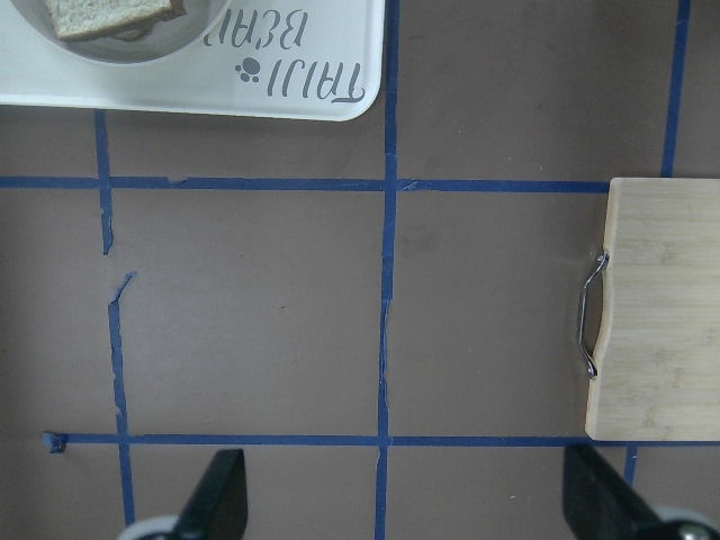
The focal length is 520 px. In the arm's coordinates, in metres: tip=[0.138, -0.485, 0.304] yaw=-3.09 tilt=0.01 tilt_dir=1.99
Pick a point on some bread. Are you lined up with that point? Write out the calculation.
Bread: pixel (79, 19)
Where the gripper would land: (375, 293)
Offset right in the picture ≈ -0.220 m
Offset up in the picture ≈ 0.223 m
Picture right, in the arm's axes = (cos(yaw), sin(yaw)) = (cos(-3.09), sin(-3.09)) = (-0.999, -0.052)
Picture up, in the arm's axes = (-sin(yaw), cos(yaw)) = (0.052, -0.999)
Move = offset right × picture right + offset up × picture up = -0.220 × (-0.999, -0.052) + 0.223 × (0.052, -0.999) = (0.231, -0.211) m
Goal = tip + move = (0.138, -0.485) + (0.231, -0.211) = (0.369, -0.696) m
Distance to move = √(0.231² + (-0.211)²) = 0.313 m
Lined up (within 0.02 m)? 0.313 ≥ 0.02, so no
